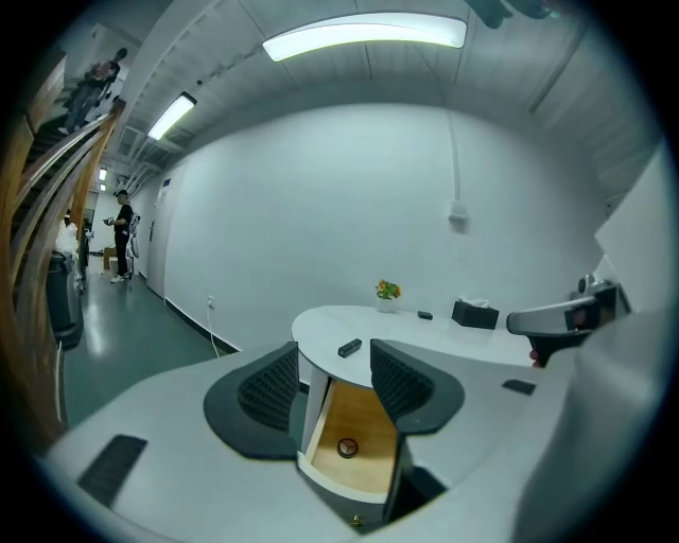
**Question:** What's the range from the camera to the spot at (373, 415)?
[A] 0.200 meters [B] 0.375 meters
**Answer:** [B] 0.375 meters

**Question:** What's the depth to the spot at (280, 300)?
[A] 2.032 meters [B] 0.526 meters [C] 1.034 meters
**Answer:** [C] 1.034 meters

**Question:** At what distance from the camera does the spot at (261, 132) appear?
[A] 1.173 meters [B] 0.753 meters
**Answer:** [A] 1.173 meters

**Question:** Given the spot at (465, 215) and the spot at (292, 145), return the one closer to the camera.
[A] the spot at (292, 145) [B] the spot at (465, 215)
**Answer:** [B] the spot at (465, 215)

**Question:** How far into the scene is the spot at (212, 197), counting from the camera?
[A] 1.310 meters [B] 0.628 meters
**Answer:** [A] 1.310 meters

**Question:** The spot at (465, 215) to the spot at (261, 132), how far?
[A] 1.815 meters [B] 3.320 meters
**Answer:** [A] 1.815 meters

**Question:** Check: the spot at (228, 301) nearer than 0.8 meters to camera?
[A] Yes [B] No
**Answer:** [B] No

